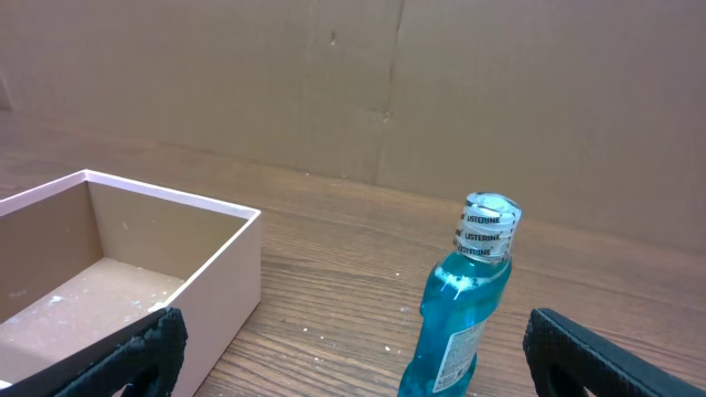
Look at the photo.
[request] With respect to the gripper, is the bottle at pixel (467, 280) located on the left or on the right? Format: JSON
[reply] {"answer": "right"}
[request] How much more must the gripper move forward for its fingers to be level with the bottle at pixel (467, 280) in inches? A rough figure will do. Format: JSON
[reply] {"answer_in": 4}
